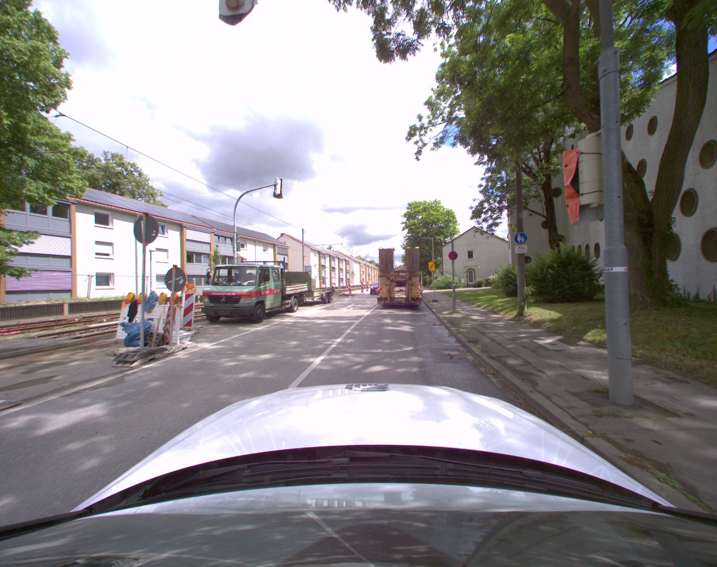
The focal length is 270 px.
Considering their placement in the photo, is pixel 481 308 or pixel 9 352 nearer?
pixel 9 352

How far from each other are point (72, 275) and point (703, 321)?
3263cm

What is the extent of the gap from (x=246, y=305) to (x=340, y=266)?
63482mm

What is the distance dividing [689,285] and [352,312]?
40.4 feet

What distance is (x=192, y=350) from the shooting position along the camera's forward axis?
629 cm

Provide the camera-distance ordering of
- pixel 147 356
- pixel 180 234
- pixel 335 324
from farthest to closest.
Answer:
pixel 180 234, pixel 335 324, pixel 147 356

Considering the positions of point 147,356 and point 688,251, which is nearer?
point 147,356

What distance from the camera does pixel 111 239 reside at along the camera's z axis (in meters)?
23.4

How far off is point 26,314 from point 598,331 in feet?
68.0

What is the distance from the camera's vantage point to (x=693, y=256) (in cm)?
849

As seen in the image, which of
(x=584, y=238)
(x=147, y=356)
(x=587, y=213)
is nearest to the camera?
(x=587, y=213)

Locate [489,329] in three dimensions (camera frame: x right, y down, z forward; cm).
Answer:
(363, 133, 772)

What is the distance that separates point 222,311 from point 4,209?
54.7 ft

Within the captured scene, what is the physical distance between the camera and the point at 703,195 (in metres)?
8.01

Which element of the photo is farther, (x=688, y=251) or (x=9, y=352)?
(x=688, y=251)

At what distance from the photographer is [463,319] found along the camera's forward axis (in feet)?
32.2

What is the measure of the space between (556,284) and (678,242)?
3847mm

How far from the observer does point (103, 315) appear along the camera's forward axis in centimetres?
1369

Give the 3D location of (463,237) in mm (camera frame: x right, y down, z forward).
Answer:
(14637, -6428, 39298)

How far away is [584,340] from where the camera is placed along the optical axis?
5.71 meters

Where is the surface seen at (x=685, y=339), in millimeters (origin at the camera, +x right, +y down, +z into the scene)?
(5275, 928, 4390)

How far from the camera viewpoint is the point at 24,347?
6.54m

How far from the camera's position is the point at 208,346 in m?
6.59
